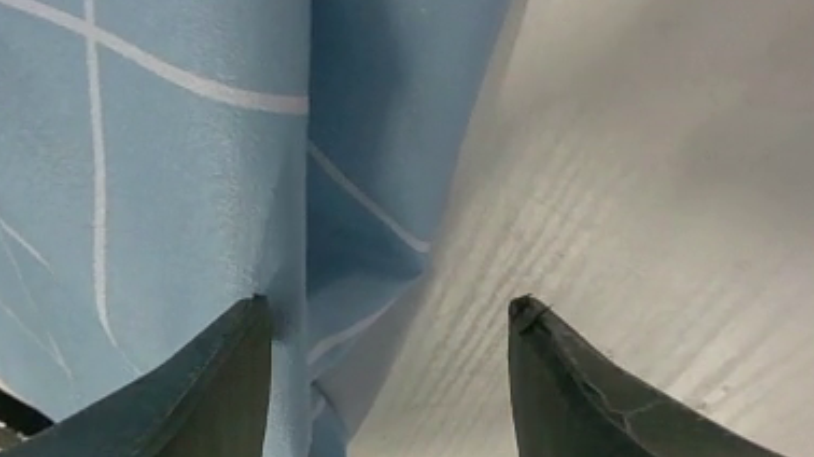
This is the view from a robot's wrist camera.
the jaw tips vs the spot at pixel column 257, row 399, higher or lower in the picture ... higher
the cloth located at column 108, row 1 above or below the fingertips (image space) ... above
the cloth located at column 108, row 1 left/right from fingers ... 48 mm left
